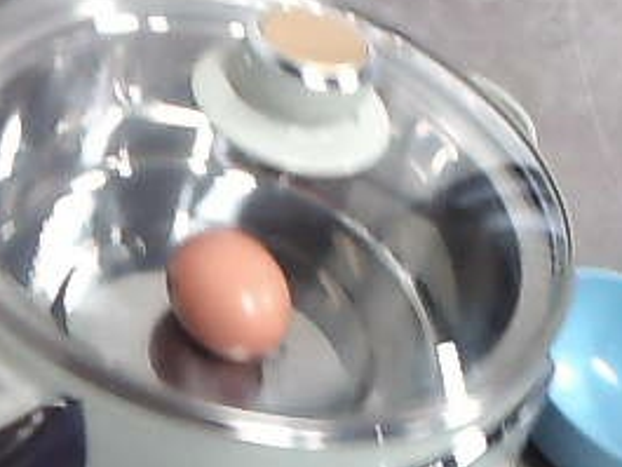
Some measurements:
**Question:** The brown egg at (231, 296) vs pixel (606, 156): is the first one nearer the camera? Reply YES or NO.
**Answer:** YES

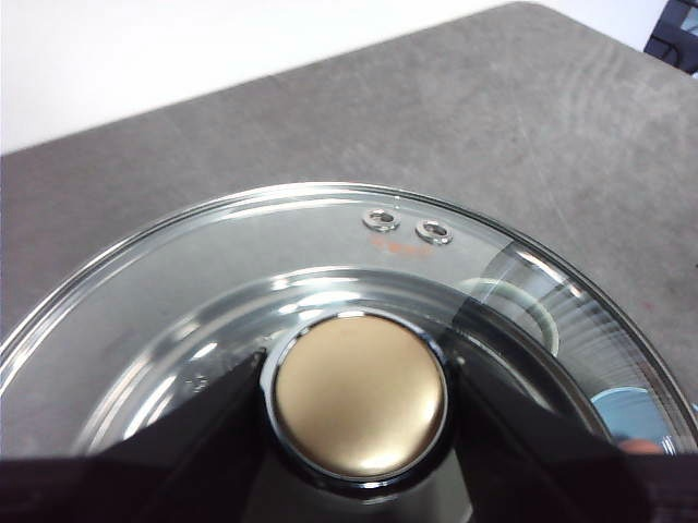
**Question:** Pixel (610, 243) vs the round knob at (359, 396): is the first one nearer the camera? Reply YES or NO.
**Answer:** NO

